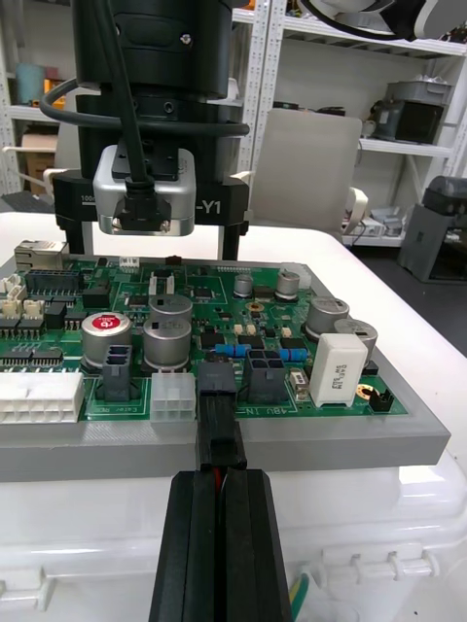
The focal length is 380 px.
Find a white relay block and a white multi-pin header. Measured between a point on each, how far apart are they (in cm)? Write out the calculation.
White relay block: pixel (337, 368), depth ~ 12.3 cm
White multi-pin header: pixel (37, 397), depth ~ 11.1 cm
Gap across the image ~ 9.1 cm
Depth gap = 12.3 - 11.1 = 1.2 cm
Distance = sqrt(gap across the image**2 + depth gap**2) = sqrt(9.1**2 + 1.2**2) = 9.2 cm
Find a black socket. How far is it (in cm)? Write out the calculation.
Position in the image: (215, 374)
Edge pixels: (197, 377), (233, 377)
Span in pixels = 233 - 197 = 36 px
Real span ~ 1.2 cm
Distance = focal length * real span / span in pixels = 380 * 1.2 / 36 = 12.7 cm
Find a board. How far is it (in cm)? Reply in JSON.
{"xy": [264, 326], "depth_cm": 17.8}
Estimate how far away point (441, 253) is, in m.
2.661
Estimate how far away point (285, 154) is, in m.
1.680
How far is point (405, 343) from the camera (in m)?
0.478
